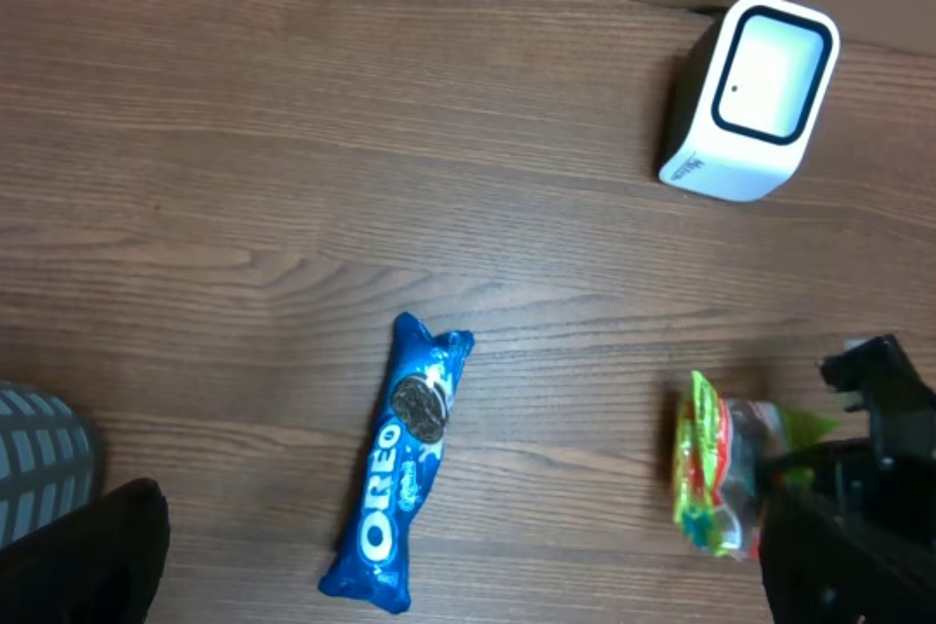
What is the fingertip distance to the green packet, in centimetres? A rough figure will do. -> I estimate 36 centimeters.
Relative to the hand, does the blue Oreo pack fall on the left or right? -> Looks like left.
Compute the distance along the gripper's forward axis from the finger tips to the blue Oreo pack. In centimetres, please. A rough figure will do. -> Looks like 18 centimeters.
